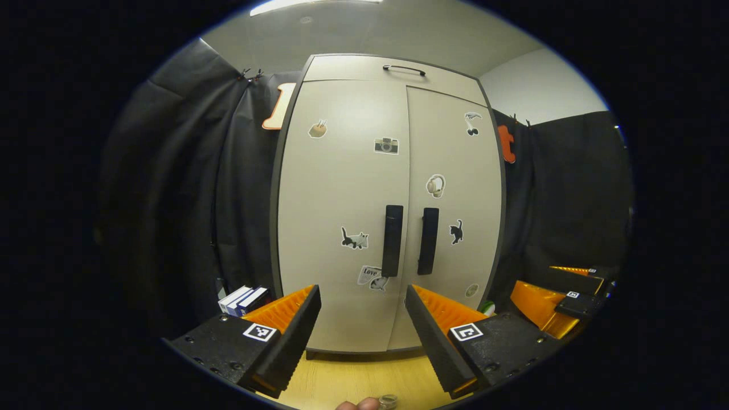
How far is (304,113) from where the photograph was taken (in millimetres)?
290

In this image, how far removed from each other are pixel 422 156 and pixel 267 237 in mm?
643

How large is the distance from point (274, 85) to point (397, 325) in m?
1.101

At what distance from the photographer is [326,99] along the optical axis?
0.292 metres

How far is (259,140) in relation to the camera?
0.615 metres

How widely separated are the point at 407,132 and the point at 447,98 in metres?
0.170

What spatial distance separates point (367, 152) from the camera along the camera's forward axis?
297mm

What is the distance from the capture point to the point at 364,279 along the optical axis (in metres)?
0.298

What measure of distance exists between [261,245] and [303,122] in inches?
23.18

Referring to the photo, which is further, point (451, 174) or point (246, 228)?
point (246, 228)

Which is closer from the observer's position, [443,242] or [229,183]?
[443,242]

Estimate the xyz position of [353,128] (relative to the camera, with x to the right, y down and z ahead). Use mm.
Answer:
(-17, -160, 296)

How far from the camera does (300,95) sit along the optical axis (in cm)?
28.8

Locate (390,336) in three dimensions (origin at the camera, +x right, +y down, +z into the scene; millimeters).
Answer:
(61, 326, 305)

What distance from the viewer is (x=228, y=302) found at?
1.100 ft

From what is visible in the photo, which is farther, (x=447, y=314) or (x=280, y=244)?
(x=280, y=244)

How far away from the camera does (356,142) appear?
296mm

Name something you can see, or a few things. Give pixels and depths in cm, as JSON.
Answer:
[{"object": "pale cabinet", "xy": [342, 187], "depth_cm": 29.5}]
